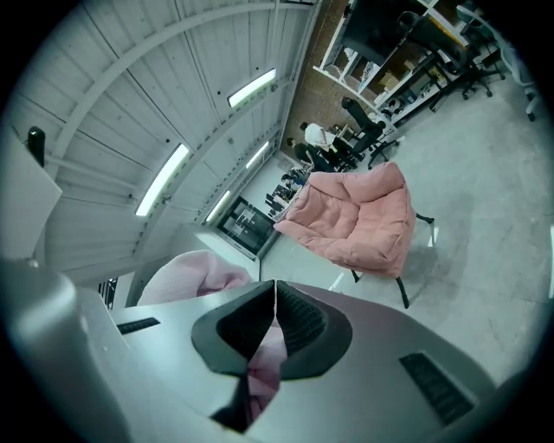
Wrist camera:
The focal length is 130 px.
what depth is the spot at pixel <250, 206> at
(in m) 4.87 m
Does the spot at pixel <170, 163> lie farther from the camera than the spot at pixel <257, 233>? no
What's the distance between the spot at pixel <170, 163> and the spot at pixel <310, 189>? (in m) 1.84 m
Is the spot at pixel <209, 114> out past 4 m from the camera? no
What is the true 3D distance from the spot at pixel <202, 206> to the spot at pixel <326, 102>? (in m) 4.80 m
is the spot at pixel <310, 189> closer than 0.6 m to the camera no
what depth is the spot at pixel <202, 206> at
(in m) 3.91 m
